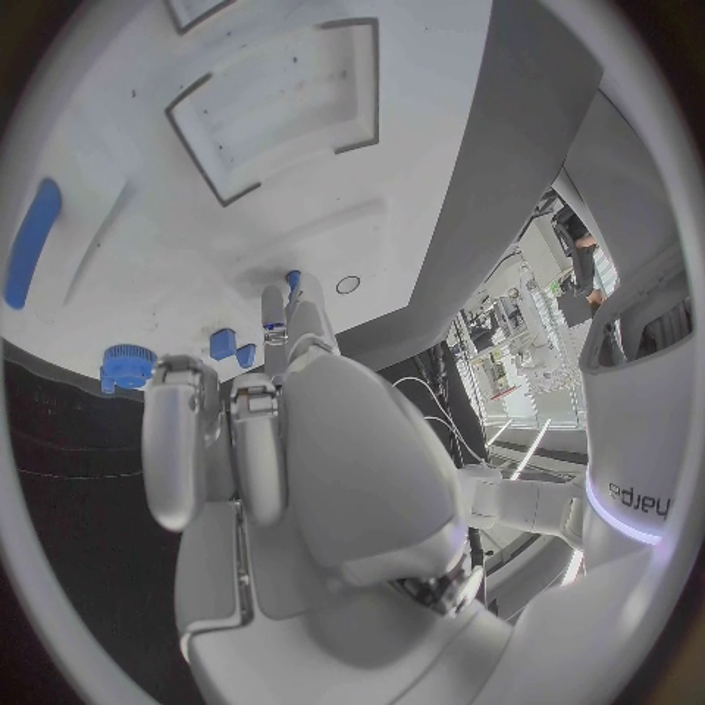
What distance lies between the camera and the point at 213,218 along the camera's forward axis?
8.1cm

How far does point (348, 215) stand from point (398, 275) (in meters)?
0.104

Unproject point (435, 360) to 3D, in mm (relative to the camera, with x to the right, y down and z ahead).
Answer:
(342, 28, 715)

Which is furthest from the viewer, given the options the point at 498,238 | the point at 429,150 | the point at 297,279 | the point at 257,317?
the point at 498,238

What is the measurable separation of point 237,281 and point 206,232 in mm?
40

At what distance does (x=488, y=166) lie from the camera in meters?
0.104

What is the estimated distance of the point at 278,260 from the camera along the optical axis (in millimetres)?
123

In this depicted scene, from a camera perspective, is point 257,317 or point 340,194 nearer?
point 340,194

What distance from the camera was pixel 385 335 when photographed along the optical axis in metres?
0.374

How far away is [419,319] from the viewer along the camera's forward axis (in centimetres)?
36.5

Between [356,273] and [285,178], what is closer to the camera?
[285,178]

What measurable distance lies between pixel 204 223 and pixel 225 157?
45mm

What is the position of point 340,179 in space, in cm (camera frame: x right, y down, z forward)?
(-0.3, -7.3, 9.0)

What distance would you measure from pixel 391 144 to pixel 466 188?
85mm

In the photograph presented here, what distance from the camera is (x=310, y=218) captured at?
0.105 m

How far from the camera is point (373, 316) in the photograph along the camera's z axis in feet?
0.880

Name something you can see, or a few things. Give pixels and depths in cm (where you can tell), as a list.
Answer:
- blue gear (128, 366)
- small blue peg (293, 281): 13.3 cm
- small blue block (222, 345): 15.4 cm
- board (265, 193): 8.2 cm

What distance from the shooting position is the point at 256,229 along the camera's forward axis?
98mm
